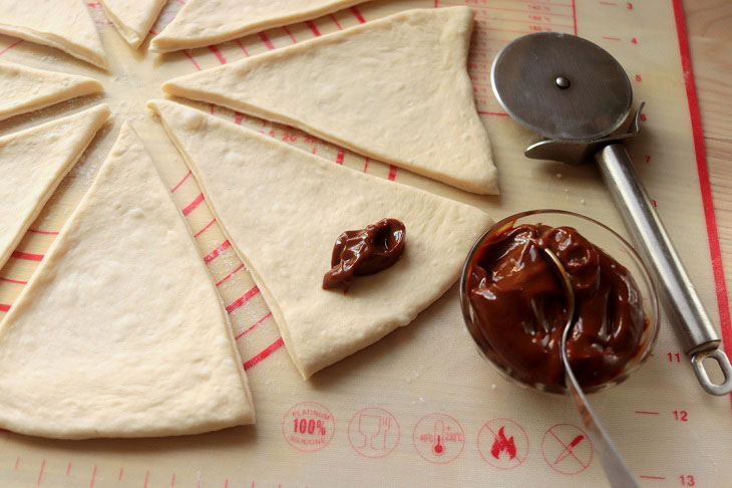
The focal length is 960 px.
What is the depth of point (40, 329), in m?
0.39
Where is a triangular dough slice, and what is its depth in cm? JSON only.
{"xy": [308, 227], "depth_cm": 41.5}
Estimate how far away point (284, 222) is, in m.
0.42
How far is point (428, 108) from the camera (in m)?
0.45
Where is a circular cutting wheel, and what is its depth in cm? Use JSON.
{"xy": [562, 86], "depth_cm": 45.1}
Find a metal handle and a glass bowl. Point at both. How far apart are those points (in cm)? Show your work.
Metal handle: at (663, 266), depth: about 40.6 cm
Glass bowl: at (601, 242), depth: about 40.1 cm
Offset in the image plane: about 2.9 cm
Depth offset = 40.6 - 40.1 = 0.5 cm
Total distance = sqrt(offset in the image plane^2 + depth offset^2) = sqrt(2.9^2 + 0.5^2) = 2.9 cm
